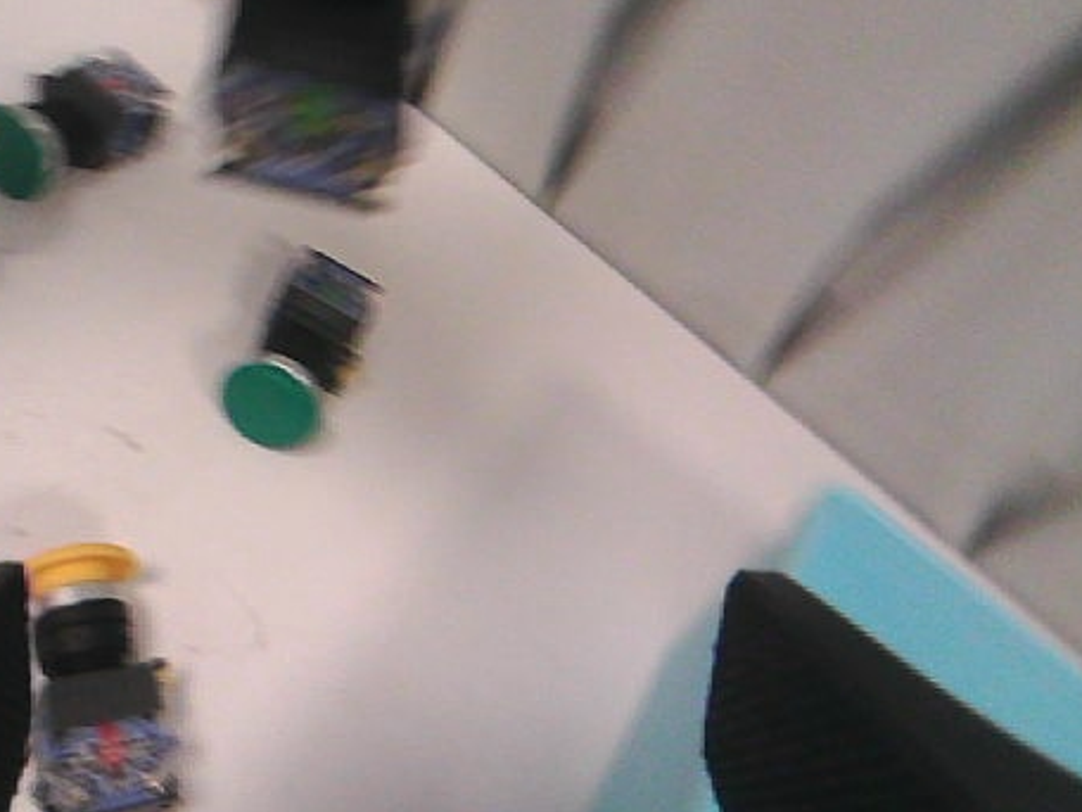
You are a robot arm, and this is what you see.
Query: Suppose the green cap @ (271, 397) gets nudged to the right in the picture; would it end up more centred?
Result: yes
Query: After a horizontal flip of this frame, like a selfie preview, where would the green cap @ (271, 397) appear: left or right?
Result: right
